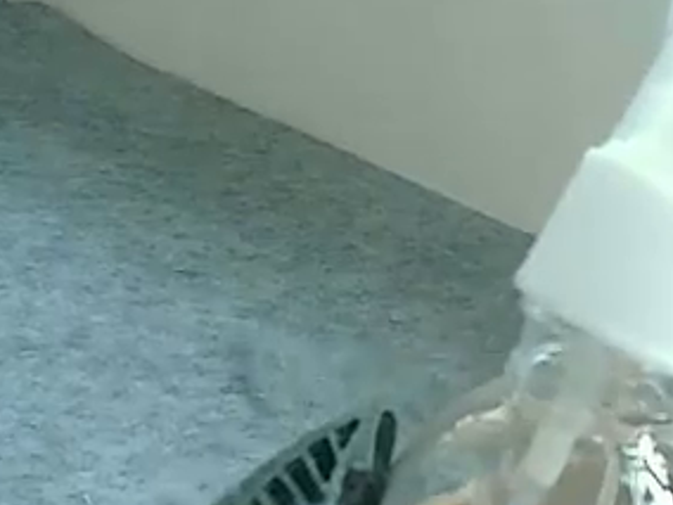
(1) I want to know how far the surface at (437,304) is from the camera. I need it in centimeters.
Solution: 37.0cm
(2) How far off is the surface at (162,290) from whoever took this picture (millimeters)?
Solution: 352mm
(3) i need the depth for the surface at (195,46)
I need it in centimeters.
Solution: 58.0cm
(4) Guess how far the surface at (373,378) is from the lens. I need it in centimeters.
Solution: 31.8cm
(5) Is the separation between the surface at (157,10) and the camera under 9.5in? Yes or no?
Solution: No
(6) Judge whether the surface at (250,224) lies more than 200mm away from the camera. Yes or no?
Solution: Yes
